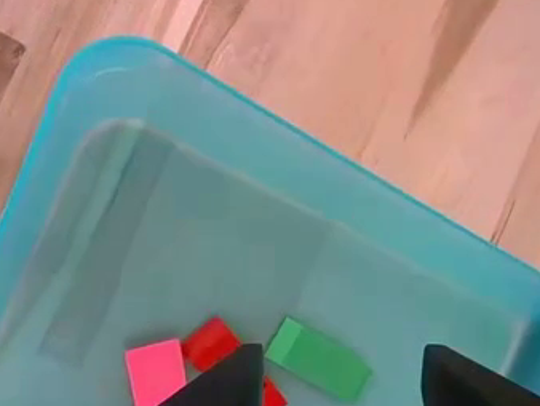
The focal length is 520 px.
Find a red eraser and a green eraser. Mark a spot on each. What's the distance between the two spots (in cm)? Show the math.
Red eraser: at (210, 346), depth ≈ 21.3 cm
Green eraser: at (302, 350), depth ≈ 23.1 cm
Difference across the image ≈ 3.8 cm
Depth difference = 23.1 − 21.3 = 1.8 cm
Distance = √(difference across the image² + depth difference²) = √(3.8² + 1.8²) = 4.2 cm
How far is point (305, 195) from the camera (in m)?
0.227
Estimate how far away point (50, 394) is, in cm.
19.5
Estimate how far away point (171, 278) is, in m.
0.208
